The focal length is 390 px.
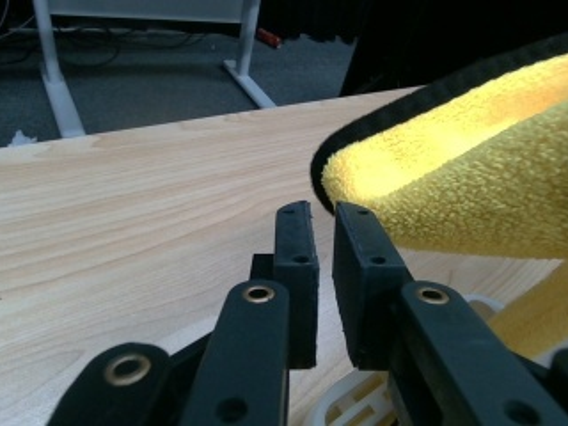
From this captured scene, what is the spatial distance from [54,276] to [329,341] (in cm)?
16.5

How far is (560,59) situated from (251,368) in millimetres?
175

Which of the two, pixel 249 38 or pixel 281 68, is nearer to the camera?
pixel 249 38

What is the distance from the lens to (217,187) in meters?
0.30

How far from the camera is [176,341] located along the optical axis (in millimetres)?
211

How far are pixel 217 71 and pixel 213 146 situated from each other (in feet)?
5.03

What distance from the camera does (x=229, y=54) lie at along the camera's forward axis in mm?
1882

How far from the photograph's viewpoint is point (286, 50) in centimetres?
211.2

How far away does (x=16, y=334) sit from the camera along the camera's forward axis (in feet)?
0.64

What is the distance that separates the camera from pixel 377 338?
3.06 inches

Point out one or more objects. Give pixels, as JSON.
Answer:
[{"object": "towel", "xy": [512, 178]}]

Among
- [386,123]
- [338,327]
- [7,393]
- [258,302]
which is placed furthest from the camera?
[338,327]

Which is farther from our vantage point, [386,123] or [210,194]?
[210,194]

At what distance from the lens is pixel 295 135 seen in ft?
1.25

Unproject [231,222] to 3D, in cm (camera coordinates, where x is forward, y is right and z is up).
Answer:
(28.1, -3.8, -0.7)

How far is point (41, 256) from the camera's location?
226mm

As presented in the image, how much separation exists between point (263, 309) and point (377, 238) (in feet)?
0.11

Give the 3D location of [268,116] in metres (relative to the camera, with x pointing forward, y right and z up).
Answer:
(0.394, -0.016, 0.099)
